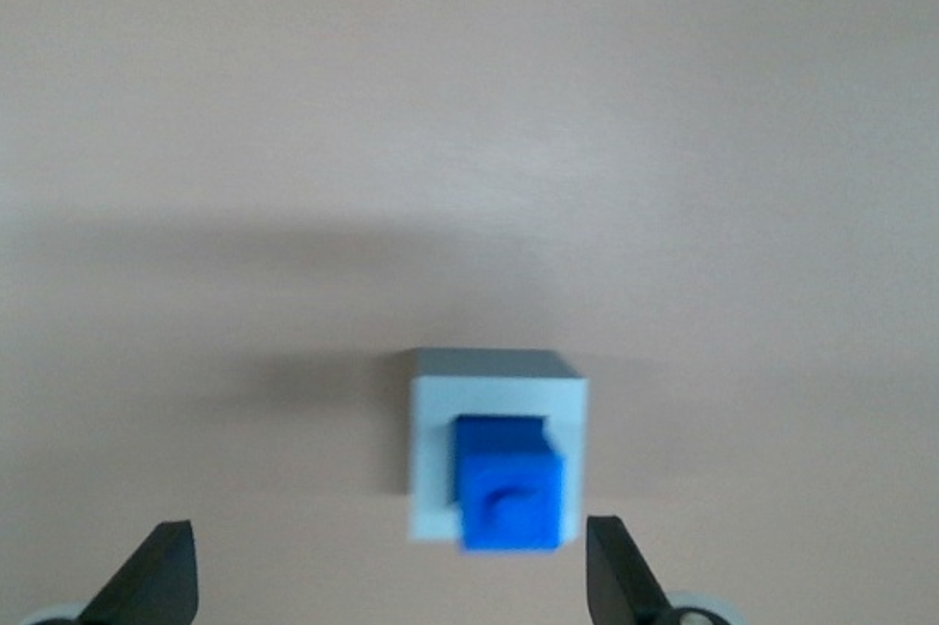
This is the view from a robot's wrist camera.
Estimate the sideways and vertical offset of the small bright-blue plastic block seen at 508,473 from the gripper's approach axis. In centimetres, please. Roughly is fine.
4 centimetres right, 5 centimetres down
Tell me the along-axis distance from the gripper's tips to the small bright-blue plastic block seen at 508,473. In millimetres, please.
around 137 millimetres
